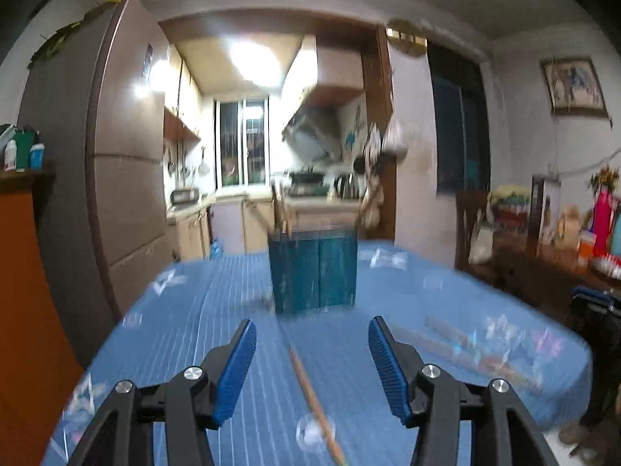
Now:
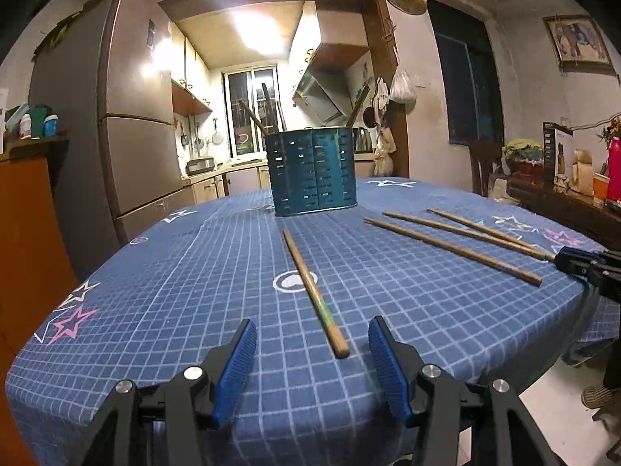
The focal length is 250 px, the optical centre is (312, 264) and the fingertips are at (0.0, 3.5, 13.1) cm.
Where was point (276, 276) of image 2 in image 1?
[297, 425]
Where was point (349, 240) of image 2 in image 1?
[355, 373]
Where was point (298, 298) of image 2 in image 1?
[323, 460]
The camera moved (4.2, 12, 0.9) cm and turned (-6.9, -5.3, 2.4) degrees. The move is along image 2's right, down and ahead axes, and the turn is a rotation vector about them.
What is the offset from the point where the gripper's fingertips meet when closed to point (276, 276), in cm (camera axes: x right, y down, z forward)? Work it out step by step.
In image 1: (297, 425)
Lens distortion: too large to triangulate
Estimated depth ≈ 21.3 cm
Right of the camera = (x − centre x) × depth / focal length = (276 − 312) × 21.3 / 250 = -3.1 cm
Down from the camera = (y − centre y) × depth / focal length = (276 − 264) × 21.3 / 250 = 1.0 cm
From the fingertips = (right, down, depth) − fingertips = (-3.1, 1.0, 21.3) − (0.0, 3.5, 13.1) = (-3.1, -2.5, 8.2) cm
Between the fingers? no
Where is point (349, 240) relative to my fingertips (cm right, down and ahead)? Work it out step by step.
In image 1: (355, 373)
Lens distortion: too large to triangulate
Estimated depth ≈ 27.2 cm
Right of the camera = (x − centre x) × depth / focal length = (349 − 312) × 27.2 / 250 = 4.0 cm
Down from the camera = (y − centre y) × depth / focal length = (240 − 264) × 27.2 / 250 = -2.6 cm
From the fingertips = (right, down, depth) − fingertips = (4.0, -2.6, 27.2) − (0.0, 3.5, 13.1) = (4.0, -6.1, 14.1) cm
Between the fingers? no
